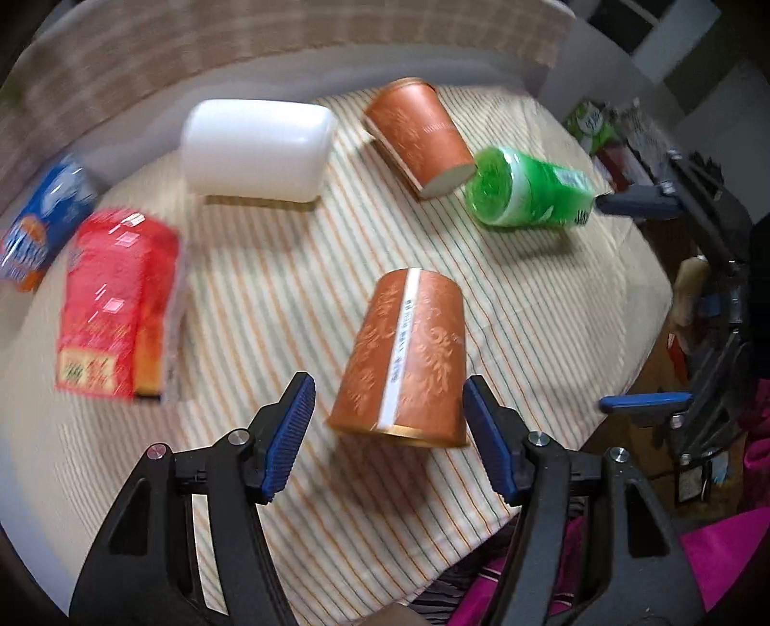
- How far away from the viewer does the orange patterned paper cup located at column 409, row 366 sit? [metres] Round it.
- 0.12 metres
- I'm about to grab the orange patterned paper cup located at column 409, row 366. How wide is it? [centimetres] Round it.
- 6 centimetres
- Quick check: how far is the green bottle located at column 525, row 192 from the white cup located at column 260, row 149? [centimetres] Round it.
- 18 centimetres
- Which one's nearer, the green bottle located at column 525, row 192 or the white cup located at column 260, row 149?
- the white cup
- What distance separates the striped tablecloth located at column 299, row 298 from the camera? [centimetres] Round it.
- 18 centimetres
